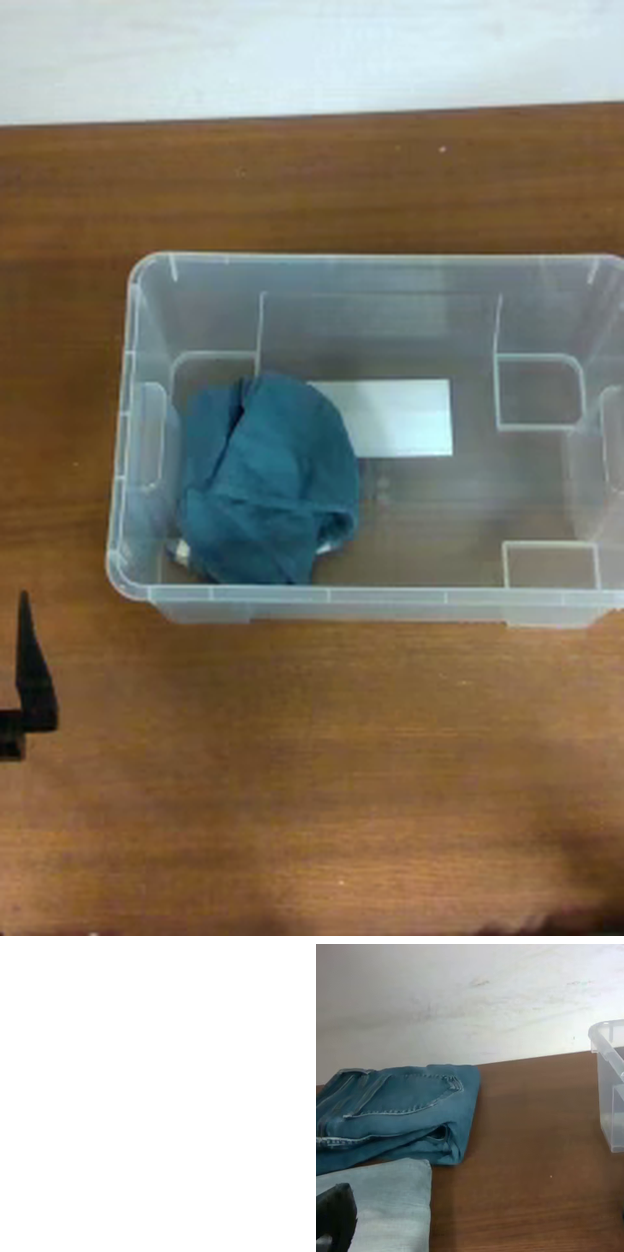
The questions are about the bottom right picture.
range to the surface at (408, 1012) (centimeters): 59
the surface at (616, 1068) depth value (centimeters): 24
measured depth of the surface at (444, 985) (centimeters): 56
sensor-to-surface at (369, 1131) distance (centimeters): 37
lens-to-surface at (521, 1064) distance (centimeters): 59
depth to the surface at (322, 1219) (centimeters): 8
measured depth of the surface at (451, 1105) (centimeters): 39
